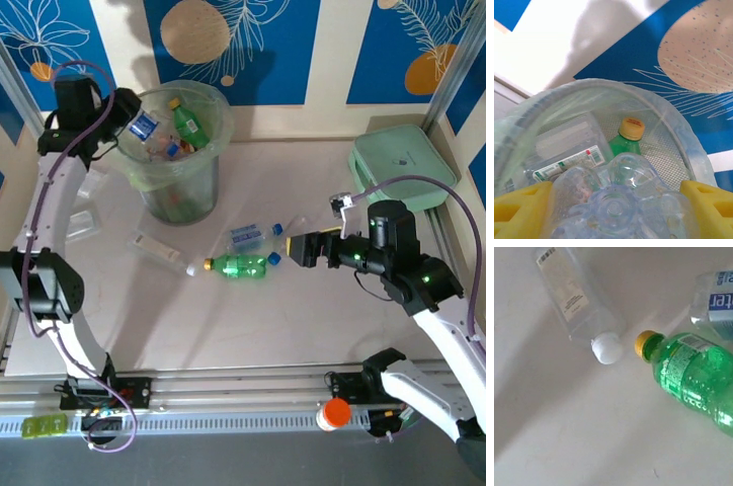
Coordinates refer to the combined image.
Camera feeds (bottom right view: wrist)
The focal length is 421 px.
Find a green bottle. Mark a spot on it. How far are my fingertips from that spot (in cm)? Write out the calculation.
Where the fingertips would meet: at (630, 475), depth ~ 9.4 cm
Green bottle: at (717, 385), depth ~ 33.2 cm
Ahead = object depth - fingertip depth = 33.2 - 9.4 = 23.8 cm
Right of the fingertips ~ 7.3 cm
Down from the fingertips ~ 1.3 cm
Distance = sqrt(ahead**2 + right**2 + down**2) = sqrt(23.8**2 + 7.3**2 + 1.3**2) = 24.9 cm
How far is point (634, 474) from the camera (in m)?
0.400
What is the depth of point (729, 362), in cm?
34.4
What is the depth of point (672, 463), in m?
0.385
